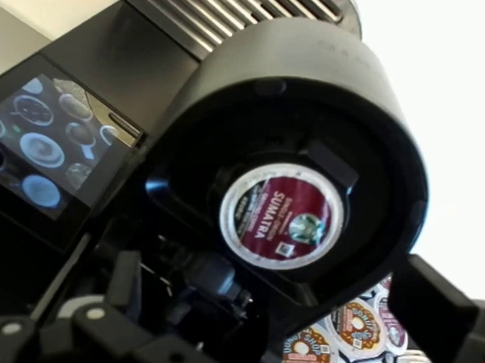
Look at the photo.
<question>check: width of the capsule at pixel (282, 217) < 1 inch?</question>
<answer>No.</answer>
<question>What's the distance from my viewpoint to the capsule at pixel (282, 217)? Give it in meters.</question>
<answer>I'd estimate 0.194 meters.</answer>
